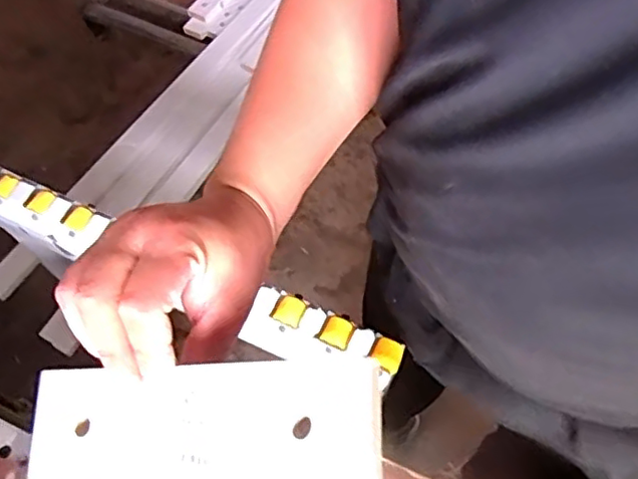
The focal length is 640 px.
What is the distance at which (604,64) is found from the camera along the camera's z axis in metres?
0.220

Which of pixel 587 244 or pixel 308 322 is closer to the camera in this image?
pixel 587 244

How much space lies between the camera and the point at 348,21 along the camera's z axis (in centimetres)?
40.5

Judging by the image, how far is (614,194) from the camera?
244 millimetres

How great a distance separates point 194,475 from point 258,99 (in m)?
0.226

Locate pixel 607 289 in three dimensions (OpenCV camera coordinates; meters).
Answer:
(0.121, 0.021, 0.270)

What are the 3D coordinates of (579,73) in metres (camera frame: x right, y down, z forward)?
(0.093, -0.059, 0.228)

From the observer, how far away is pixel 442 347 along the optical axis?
56.5 cm

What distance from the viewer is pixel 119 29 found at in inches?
81.51

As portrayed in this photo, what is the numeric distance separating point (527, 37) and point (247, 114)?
0.688ft

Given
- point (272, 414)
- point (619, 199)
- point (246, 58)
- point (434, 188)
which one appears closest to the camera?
point (619, 199)

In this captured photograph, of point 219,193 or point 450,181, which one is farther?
point 219,193

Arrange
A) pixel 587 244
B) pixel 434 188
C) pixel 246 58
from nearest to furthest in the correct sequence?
pixel 587 244
pixel 434 188
pixel 246 58

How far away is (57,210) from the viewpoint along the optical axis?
677 mm

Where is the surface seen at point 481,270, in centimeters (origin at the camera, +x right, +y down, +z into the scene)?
(8.4, 1.6, 33.3)

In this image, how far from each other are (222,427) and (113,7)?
187.5 cm

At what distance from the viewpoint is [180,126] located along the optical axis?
4.414 feet

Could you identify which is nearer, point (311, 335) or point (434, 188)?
point (434, 188)

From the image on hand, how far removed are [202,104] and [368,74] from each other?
0.997 meters

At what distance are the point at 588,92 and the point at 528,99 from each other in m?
0.026

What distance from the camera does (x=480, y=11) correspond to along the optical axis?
0.247m

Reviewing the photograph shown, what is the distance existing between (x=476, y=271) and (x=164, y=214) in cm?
16.9

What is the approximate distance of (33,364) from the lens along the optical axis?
174.2 centimetres
